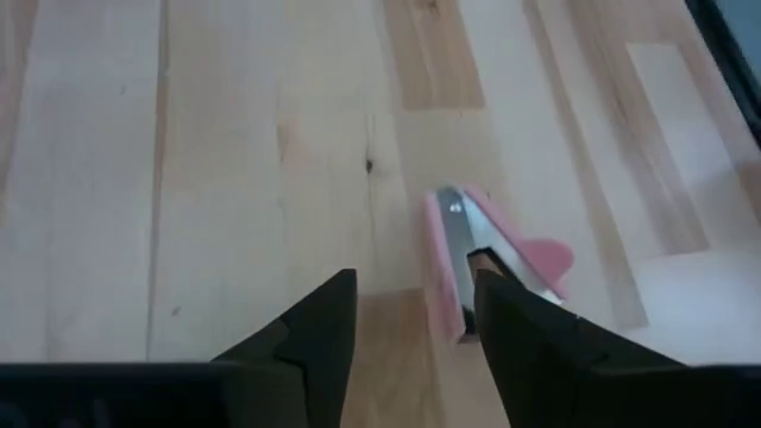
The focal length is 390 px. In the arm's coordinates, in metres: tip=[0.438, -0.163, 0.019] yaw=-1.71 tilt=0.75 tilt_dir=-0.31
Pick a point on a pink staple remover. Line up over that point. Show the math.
Pink staple remover: at (469, 230)
Where the gripper would land: (400, 302)
Gap right in the picture ~ 0.021 m
Gap up in the picture ~ 0.022 m
Picture right, in the arm's axes = (cos(yaw), sin(yaw)) = (cos(-1.71), sin(-1.71)) = (-0.139, -0.990)
Picture up, in the arm's axes = (-sin(yaw), cos(yaw)) = (0.990, -0.139)
Move = gap right * picture right + gap up * picture up = 0.021 * (-0.139, -0.990) + 0.022 * (0.990, -0.139) = (0.019, -0.024) m
New position = tip + move = (0.438, -0.163) + (0.019, -0.024) = (0.457, -0.187) m
Length of the move = sqrt(0.019**2 + (-0.024)**2) = 0.031 m
Lined up already (within 0.02 m)? 0.031 >= 0.02, so no
